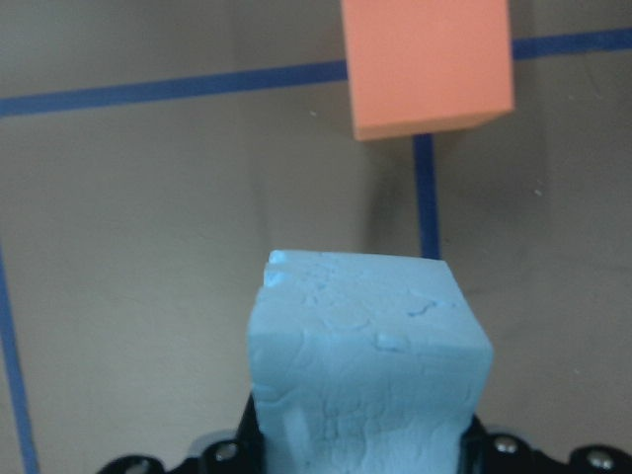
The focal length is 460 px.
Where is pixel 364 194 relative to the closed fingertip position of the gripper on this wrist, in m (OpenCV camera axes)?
(0.012, -0.081, 0.074)

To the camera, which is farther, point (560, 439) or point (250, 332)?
point (560, 439)

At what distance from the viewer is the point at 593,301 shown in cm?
23.4

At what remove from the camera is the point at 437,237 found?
23.5cm

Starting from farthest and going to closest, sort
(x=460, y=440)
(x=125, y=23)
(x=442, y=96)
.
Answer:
(x=125, y=23) > (x=442, y=96) > (x=460, y=440)

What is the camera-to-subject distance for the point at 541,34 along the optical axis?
8.61 inches

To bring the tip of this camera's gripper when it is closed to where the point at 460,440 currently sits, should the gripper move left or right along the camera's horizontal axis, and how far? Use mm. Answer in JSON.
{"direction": "right", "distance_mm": 23}

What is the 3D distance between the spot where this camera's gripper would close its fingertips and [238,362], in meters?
0.108

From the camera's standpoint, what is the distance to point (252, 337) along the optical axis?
118mm

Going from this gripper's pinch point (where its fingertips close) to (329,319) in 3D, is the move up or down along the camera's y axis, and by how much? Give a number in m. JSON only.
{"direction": "up", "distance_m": 0.036}

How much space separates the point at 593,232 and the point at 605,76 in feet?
0.248

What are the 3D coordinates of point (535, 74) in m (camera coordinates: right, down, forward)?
(0.106, -0.079, 0.221)

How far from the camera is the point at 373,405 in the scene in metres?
0.119

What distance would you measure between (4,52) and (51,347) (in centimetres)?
16.0

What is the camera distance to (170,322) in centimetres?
25.1

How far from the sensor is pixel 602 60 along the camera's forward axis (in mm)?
218

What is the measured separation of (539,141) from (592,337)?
105 mm

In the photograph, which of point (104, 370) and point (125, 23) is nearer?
point (125, 23)

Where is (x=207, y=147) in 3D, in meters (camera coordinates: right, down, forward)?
(-0.057, -0.047, 0.237)

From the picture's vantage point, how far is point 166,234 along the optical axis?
245mm

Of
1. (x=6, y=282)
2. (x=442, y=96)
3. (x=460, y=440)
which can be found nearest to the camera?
(x=460, y=440)

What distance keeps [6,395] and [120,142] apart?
166mm

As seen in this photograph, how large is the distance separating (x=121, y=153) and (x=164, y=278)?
0.229 ft

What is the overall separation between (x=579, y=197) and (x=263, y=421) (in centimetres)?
19.3

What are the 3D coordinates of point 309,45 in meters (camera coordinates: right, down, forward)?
(-0.004, -0.095, 0.227)

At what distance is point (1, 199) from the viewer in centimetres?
24.8
